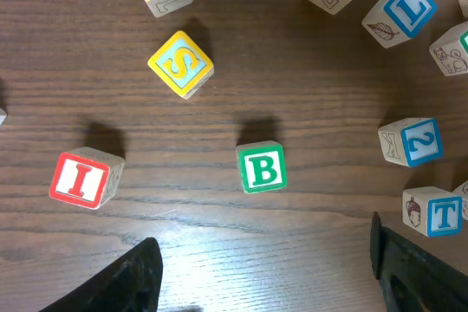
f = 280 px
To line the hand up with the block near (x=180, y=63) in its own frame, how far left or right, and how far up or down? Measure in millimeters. Move the gripper 50 millimeters left and 50 millimeters up.
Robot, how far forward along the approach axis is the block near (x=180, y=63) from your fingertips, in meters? 0.109 meters from the fingertips.
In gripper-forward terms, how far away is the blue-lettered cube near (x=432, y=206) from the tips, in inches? Around 4.1 inches to go.
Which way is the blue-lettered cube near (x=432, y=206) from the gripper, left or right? Right, I think.
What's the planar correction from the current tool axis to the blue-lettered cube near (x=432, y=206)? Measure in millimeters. Go 130 millimeters right and 53 millimeters down.
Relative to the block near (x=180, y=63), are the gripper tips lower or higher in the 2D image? In the 2D image, the gripper tips appear lower than the block near (x=180, y=63).
